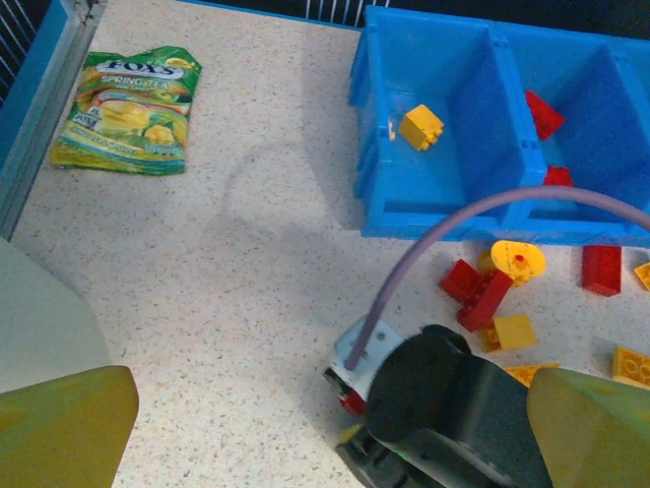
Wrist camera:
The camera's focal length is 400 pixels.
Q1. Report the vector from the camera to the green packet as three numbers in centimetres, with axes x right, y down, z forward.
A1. (-21.3, -13.1, 42.3)

